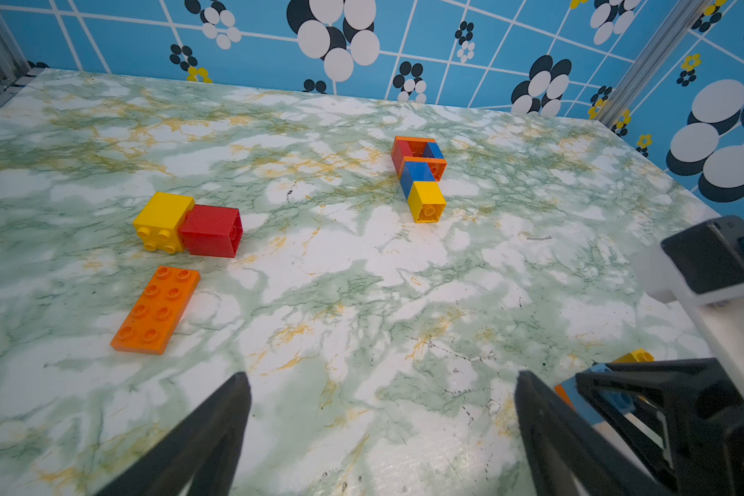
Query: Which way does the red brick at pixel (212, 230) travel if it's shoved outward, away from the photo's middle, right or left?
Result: left
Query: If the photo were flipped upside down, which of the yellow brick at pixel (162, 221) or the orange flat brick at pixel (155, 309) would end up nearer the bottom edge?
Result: the yellow brick
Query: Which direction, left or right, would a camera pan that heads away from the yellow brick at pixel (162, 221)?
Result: right
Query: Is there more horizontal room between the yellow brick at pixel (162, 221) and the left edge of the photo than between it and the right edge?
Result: no
